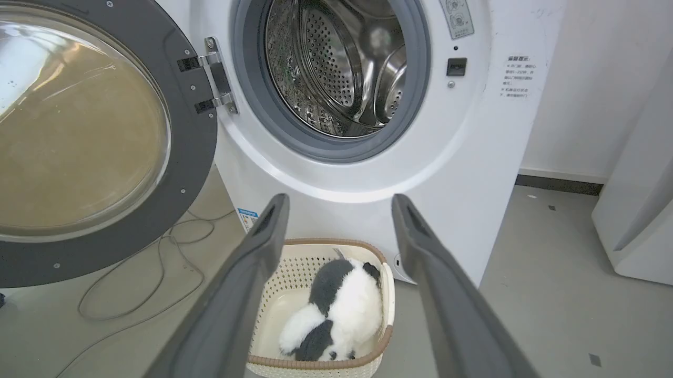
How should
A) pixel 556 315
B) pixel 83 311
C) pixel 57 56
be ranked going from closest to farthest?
pixel 57 56 < pixel 556 315 < pixel 83 311

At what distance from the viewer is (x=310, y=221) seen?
1.954 ft

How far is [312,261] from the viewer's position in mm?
580

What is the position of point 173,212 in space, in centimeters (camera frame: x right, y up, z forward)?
(-30.5, -4.8, 48.1)

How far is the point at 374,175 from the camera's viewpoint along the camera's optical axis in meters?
0.472

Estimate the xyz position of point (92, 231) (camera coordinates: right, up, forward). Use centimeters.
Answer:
(-38.9, -7.2, 40.0)

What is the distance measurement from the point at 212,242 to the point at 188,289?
16.7 cm

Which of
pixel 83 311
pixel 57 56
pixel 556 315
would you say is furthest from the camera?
pixel 83 311

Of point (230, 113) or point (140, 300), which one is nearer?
point (230, 113)

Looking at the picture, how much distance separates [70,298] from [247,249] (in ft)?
3.206

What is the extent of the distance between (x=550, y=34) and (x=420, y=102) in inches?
6.17

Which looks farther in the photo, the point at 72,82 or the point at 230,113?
the point at 230,113

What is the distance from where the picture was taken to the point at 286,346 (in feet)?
1.391

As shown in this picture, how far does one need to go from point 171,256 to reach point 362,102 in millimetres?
759

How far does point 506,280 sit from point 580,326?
15.0 centimetres

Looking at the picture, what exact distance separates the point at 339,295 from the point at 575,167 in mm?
816

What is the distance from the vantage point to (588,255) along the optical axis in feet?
2.007

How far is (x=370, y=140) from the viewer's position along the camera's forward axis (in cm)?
43.8

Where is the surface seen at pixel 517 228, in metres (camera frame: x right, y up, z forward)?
(0.509, -0.117, 0.716)

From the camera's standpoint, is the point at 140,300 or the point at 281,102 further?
the point at 140,300

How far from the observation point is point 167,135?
0.442 metres

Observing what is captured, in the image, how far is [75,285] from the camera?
0.722 m

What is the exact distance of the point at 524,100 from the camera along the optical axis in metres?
0.301
